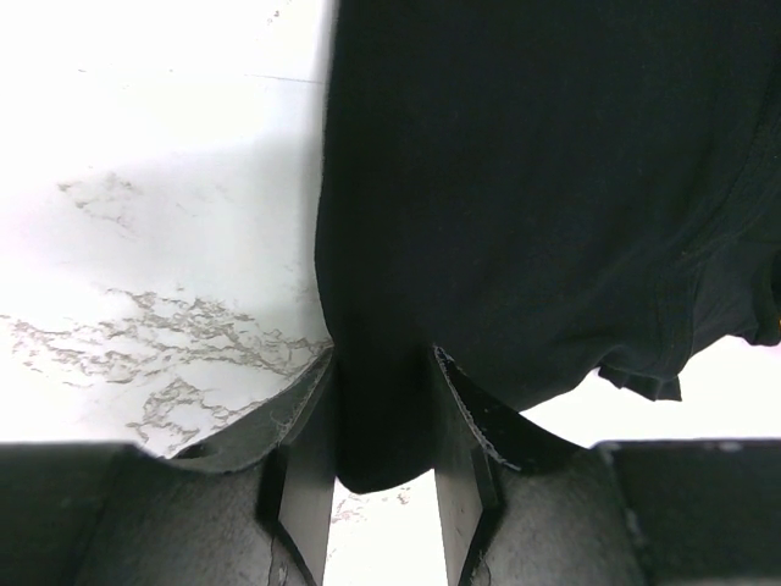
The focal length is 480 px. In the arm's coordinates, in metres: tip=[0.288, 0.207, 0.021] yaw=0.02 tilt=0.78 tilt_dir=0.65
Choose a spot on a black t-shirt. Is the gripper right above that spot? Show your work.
Black t-shirt: at (552, 173)
Where the gripper would land: (375, 356)
Gap right in the image ≈ 0.077 m
Gap up in the image ≈ 0.048 m
Image right, in the arm's axes = (cos(yaw), sin(yaw)) = (cos(0.02), sin(0.02)) = (1.000, 0.020)
Image up, in the arm's axes = (-sin(yaw), cos(yaw)) = (-0.020, 1.000)
Move = gap right × image right + gap up × image up = 0.077 × (1.000, 0.020) + 0.048 × (-0.020, 1.000) = (0.076, 0.050) m
Target = tip + move = (0.288, 0.207) + (0.076, 0.050) = (0.364, 0.257) m
Length of the move = √(0.076² + 0.050²) = 0.091 m
Lined up (within 0.02 m)? 0.091 ≥ 0.02, so no
